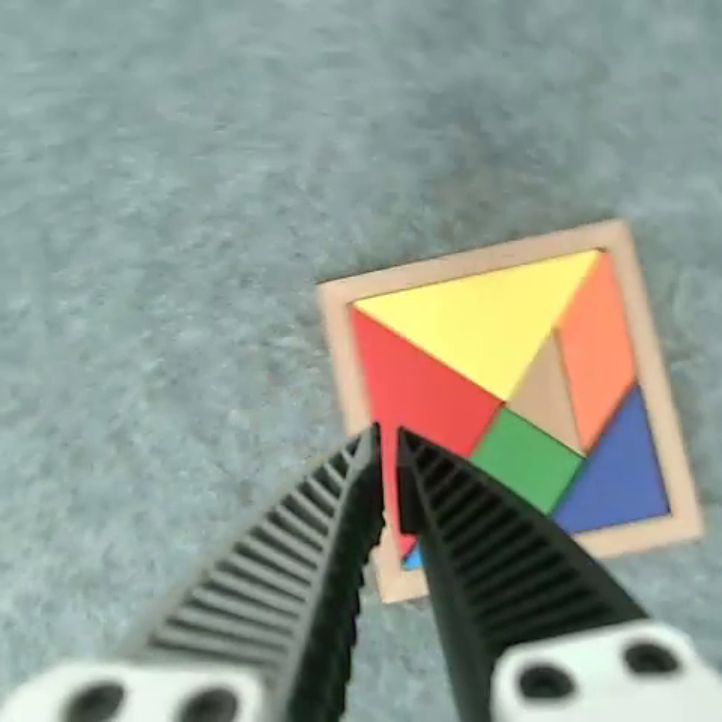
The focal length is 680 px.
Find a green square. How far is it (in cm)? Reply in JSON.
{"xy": [525, 456], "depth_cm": 24.3}
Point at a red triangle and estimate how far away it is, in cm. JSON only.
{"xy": [409, 400], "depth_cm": 24.0}
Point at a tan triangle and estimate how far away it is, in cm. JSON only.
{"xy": [548, 403], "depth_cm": 24.3}
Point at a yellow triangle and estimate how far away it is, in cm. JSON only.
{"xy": [476, 318], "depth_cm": 24.1}
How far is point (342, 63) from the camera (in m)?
0.25
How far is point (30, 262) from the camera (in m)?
0.25
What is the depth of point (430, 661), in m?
0.24
